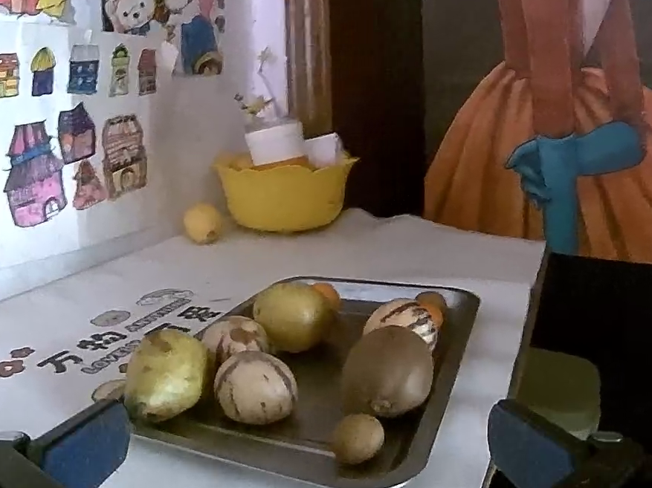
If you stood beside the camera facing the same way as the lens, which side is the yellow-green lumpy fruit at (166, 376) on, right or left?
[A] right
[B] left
[B]
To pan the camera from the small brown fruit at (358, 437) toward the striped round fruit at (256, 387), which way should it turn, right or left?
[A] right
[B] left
[B]
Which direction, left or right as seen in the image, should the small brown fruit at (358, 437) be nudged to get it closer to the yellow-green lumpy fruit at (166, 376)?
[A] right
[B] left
[B]
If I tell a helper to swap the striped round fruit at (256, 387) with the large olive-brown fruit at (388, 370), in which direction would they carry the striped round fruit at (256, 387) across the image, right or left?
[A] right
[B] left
[A]
